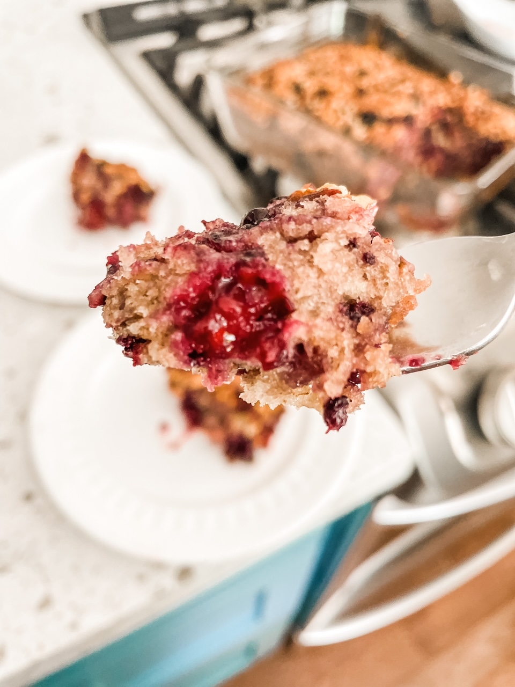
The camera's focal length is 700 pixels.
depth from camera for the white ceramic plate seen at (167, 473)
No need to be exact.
44 centimeters
